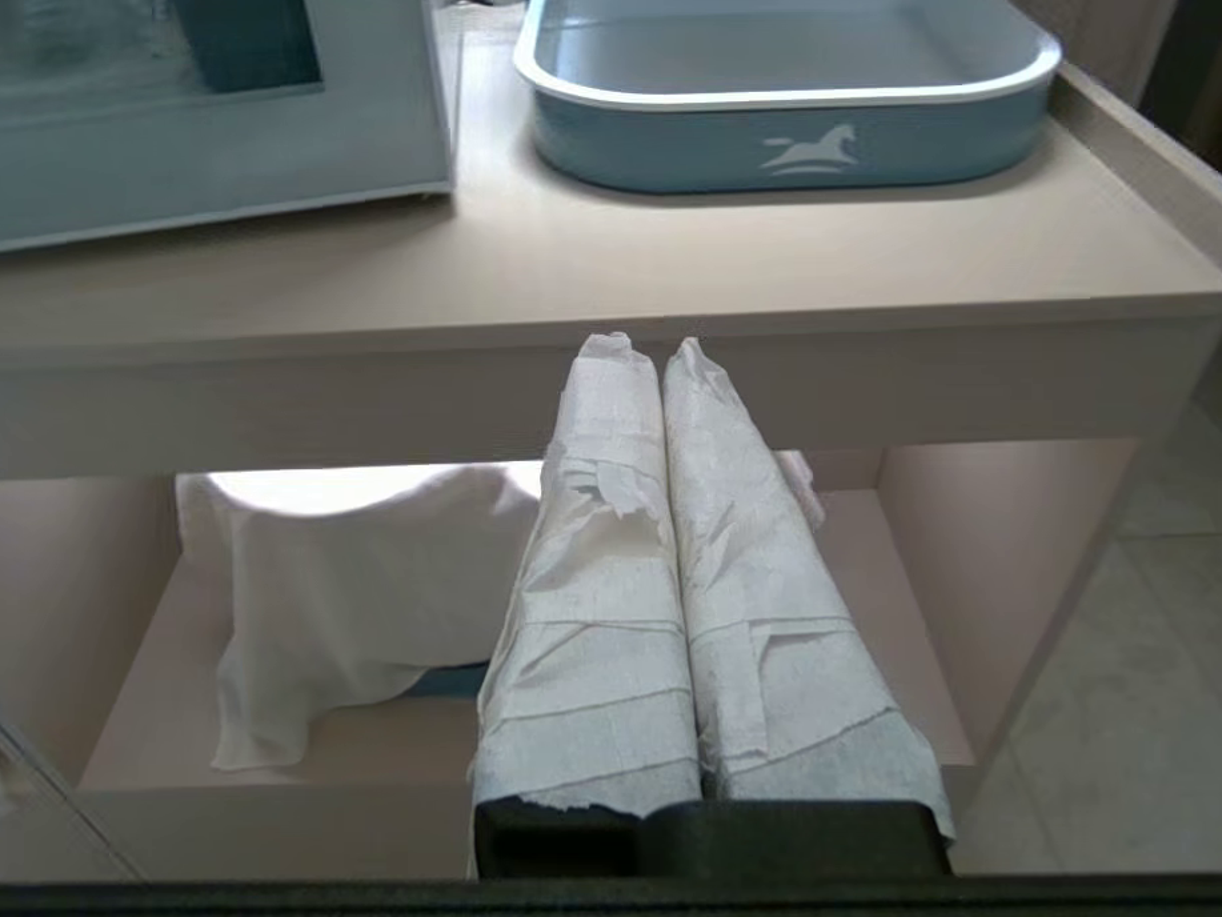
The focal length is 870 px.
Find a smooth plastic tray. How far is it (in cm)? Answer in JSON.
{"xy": [729, 72], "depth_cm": 67.6}
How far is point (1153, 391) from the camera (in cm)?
48.4
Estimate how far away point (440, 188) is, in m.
0.52
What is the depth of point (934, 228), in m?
0.48
